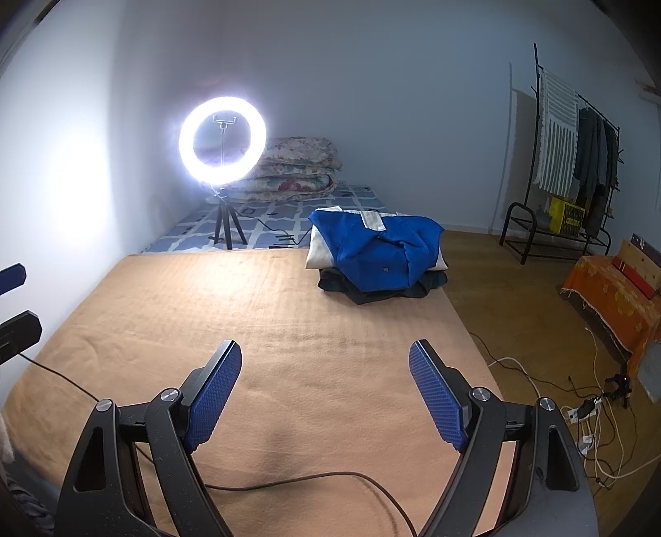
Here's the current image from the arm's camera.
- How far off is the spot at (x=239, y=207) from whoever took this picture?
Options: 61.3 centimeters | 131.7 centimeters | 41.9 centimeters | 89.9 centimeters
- 131.7 centimeters
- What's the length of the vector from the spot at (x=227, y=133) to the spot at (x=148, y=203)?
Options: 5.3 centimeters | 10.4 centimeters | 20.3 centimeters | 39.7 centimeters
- 39.7 centimeters
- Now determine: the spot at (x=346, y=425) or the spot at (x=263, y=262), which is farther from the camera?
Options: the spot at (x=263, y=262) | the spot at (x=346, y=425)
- the spot at (x=263, y=262)
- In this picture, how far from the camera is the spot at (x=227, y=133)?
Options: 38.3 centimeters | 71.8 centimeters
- 71.8 centimeters
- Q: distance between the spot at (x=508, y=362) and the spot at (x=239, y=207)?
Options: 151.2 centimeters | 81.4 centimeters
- 151.2 centimeters
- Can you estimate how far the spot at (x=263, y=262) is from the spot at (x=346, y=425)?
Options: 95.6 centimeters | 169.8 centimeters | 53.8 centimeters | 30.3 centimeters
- 53.8 centimeters
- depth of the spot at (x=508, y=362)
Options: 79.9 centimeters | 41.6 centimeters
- 79.9 centimeters
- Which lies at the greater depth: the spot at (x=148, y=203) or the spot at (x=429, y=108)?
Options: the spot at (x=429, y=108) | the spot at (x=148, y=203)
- the spot at (x=429, y=108)
